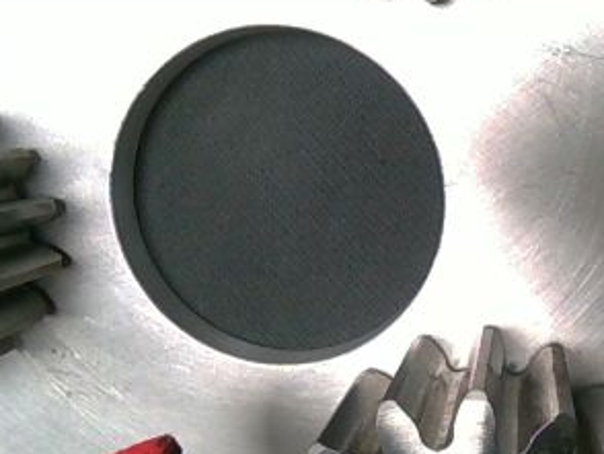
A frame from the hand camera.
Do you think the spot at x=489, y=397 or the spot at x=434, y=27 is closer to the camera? spot at x=489, y=397
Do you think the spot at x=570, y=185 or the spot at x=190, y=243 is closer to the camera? spot at x=570, y=185
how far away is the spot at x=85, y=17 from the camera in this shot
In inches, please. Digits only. 4.9
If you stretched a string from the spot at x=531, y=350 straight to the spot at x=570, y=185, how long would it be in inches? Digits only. 1.0
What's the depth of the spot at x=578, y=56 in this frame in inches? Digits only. 4.2
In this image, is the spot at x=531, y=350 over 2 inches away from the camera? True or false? True
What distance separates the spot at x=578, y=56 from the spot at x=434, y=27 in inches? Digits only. 0.8
